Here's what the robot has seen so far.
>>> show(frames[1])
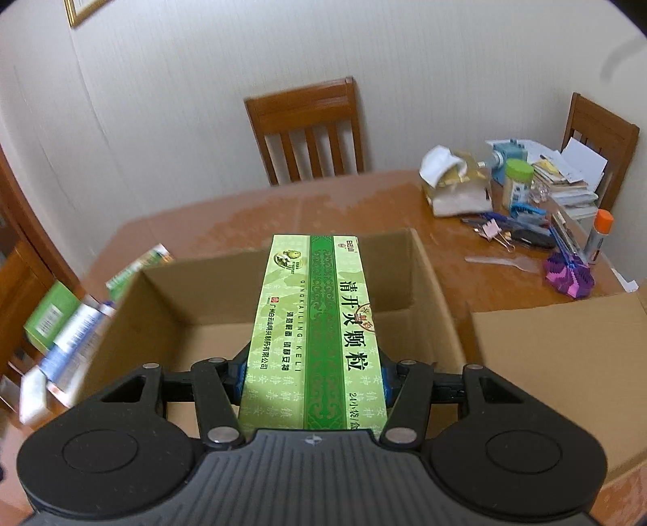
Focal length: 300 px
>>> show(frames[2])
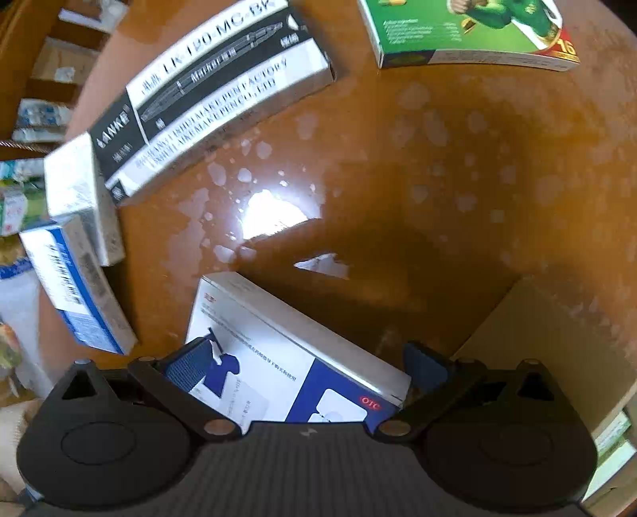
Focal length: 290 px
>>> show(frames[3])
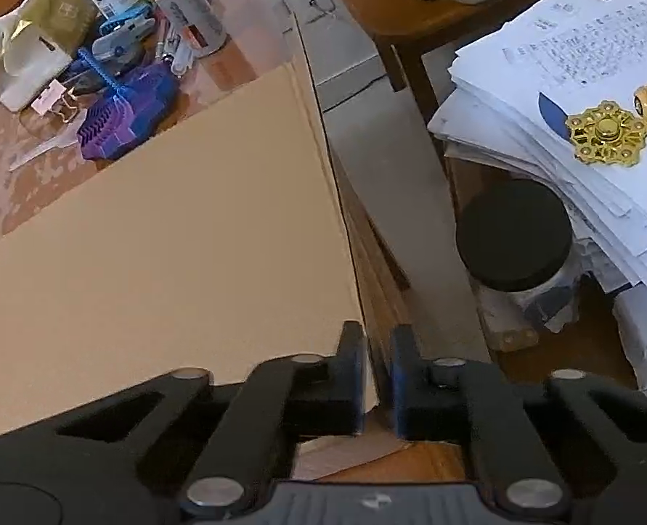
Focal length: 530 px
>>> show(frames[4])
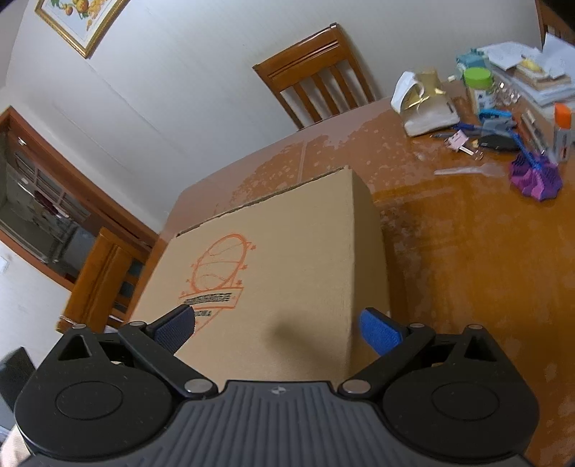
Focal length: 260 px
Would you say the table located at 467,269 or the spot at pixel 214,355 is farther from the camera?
the table located at 467,269
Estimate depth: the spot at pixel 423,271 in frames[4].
approximately 26.1cm
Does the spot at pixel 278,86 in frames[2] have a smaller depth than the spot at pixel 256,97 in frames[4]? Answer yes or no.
yes
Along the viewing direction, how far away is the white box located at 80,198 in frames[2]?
approximately 16.0cm
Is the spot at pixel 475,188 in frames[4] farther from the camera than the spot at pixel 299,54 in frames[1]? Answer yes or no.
no
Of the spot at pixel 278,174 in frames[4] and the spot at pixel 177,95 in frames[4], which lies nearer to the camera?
the spot at pixel 278,174 in frames[4]
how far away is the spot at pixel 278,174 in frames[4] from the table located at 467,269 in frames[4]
approximately 41.1cm
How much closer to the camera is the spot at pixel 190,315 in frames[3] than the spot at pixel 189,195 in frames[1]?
106.9cm
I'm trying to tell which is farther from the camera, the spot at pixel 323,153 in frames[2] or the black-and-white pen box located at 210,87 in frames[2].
the spot at pixel 323,153 in frames[2]
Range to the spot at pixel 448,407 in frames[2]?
approximately 6.1cm
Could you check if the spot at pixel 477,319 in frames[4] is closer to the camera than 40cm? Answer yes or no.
yes
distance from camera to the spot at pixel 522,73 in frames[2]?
approximately 10.5cm
